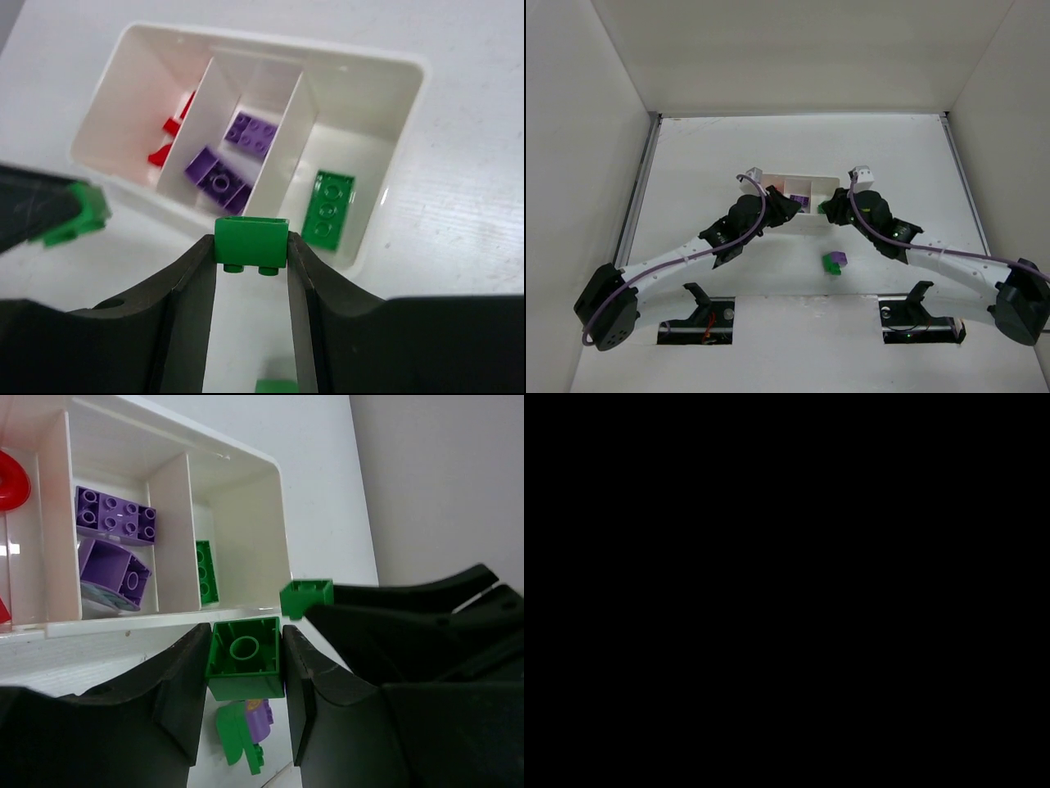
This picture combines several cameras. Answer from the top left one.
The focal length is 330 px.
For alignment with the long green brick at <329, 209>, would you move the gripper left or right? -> right
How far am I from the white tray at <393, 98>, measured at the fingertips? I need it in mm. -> 153mm
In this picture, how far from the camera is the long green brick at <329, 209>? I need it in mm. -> 264mm
